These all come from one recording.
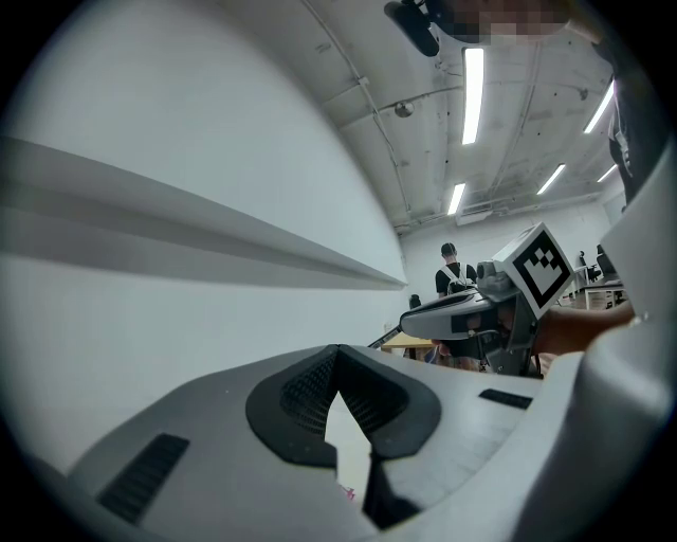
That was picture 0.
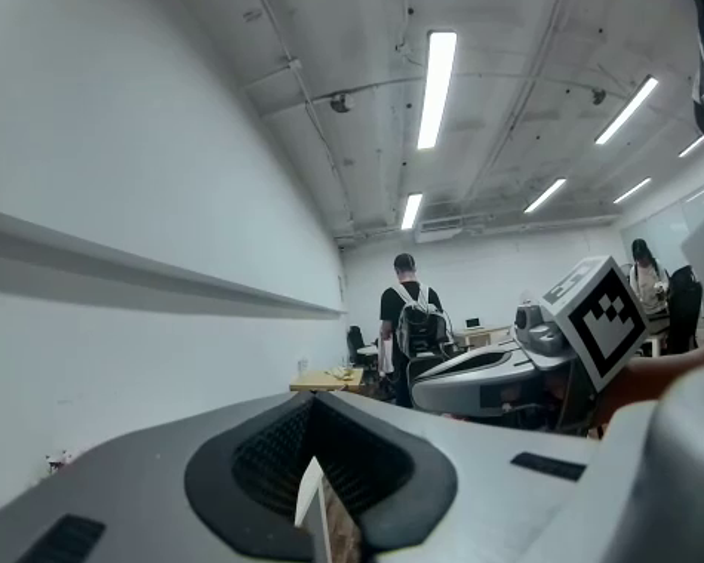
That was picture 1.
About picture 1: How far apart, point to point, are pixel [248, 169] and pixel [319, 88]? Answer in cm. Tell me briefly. Close to 111.5 centimeters.
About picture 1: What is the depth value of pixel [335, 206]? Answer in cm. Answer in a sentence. I'd say 347.8 centimeters.
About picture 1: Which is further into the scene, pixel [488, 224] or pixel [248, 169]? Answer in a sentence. The more distant is pixel [488, 224].
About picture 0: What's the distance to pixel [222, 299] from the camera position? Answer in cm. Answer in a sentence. The camera is 40.9 centimeters from pixel [222, 299].
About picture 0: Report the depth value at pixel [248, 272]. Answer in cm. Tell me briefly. Depth: 50.5 centimeters.
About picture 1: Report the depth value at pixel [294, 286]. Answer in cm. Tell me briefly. About 181.7 centimeters.
